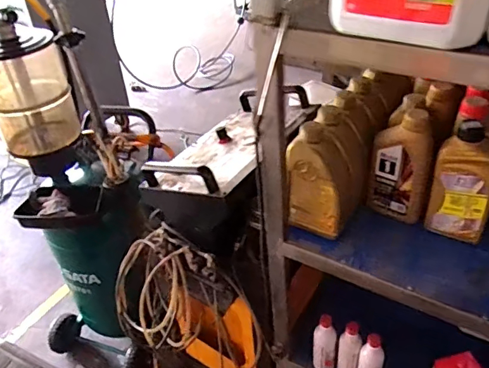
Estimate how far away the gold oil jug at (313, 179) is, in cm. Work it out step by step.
Edges: (316, 123), (316, 234)
True size ≈ 20.5 cm
Size in pixels = 234 - 123 = 111 px
Focal length ≈ 460 px
Distance = focal length × true size / size in pixels = 460 × 20.5 / 111 = 85.0 cm
